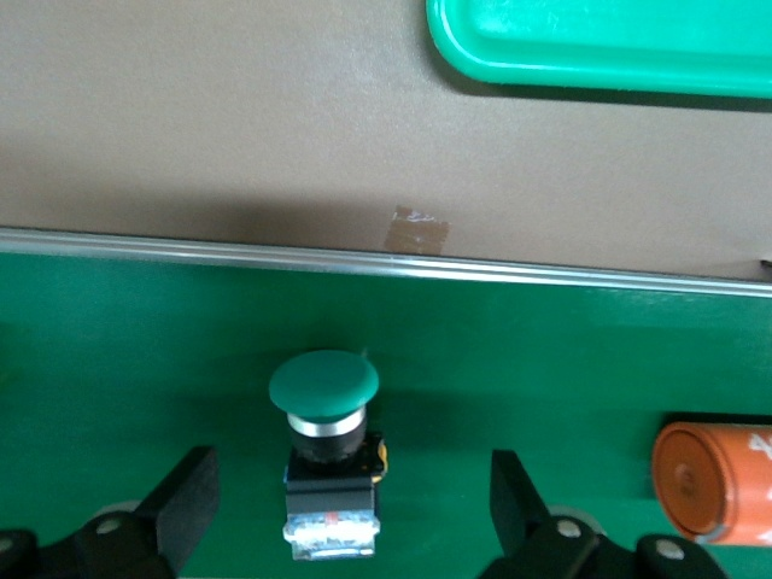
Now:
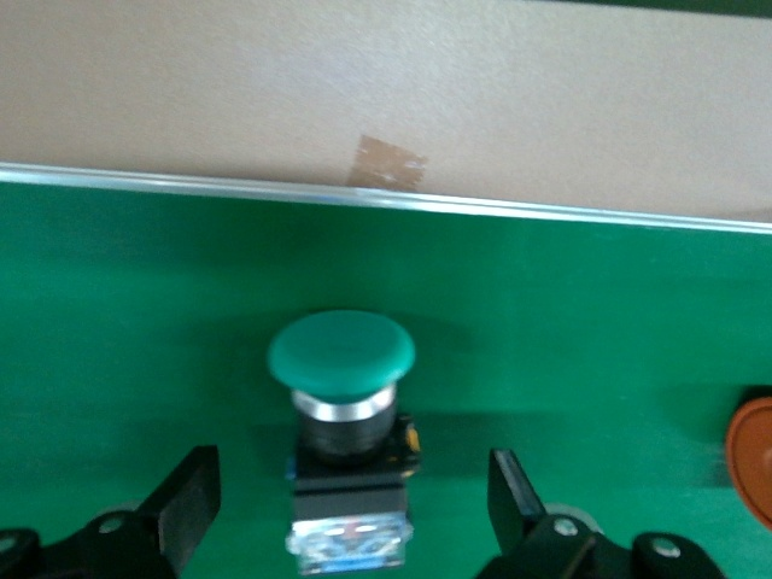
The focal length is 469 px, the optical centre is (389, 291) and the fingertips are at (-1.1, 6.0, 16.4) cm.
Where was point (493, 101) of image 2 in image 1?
[505, 178]
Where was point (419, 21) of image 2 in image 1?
[444, 117]
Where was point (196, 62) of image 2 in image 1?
[267, 151]
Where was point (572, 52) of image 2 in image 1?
[571, 138]
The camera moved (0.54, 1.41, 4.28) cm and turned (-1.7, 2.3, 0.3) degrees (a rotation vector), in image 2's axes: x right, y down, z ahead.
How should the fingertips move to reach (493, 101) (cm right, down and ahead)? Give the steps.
In image 1: (505, 178)
Lens distortion: small
Corrected for the turn = (505, 178) rotated by (1.7, -2.3, -0.3) degrees = (485, 164)
Disparity in y = 164 − 101 = 63 px
Pixels from centre = 164 − 291 = -127 px
Depth = (focal length × move down − pixels from centre × move ahead) / disparity = (469 × 1.41 − (-127) × 4.28) / 63 = (661.29 − (-543.56)) / 63 = 1204.85 / 63 = 19.1 cm
Right of the camera = (x − centre x) × depth / focal length = (493 − 389) × 19.1 / 469 = 4.2 cm
Down from the camera = (y − centre y) × depth / focal length = (101 − 291) × 19.1 / 469 = -7.7 cm
Offset = (right, down, depth) − fingertips = (4.2, -7.7, 19.1) − (-1.1, 6.0, 16.4) = (5.3, -13.7, 2.7) cm
Between the fingers? no
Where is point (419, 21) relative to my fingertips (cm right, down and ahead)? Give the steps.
In image 1: (444, 117)
Lens distortion: small
Corrected for the turn = (444, 117) rotated by (1.7, -2.3, -0.3) degrees = (425, 101)
Disparity in y = 101 − 21 = 80 px
Pixels from centre = 101 − 291 = -190 px
Depth = (focal length × move down − pixels from centre × move ahead) / disparity = (469 × 1.41 − (-190) × 4.28) / 80 = (661.29 − (-813.2)) / 80 = 1474.49 / 80 = 18.4 cm
Right of the camera = (x − centre x) × depth / focal length = (419 − 389) × 18.4 / 469 = 1.2 cm
Down from the camera = (y − centre y) × depth / focal length = (21 − 291) × 18.4 / 469 = -10.6 cm
Offset = (right, down, depth) − fingertips = (1.2, -10.6, 18.4) − (-1.1, 6.0, 16.4) = (2.3, -16.6, 2.0) cm
Between the fingers? no
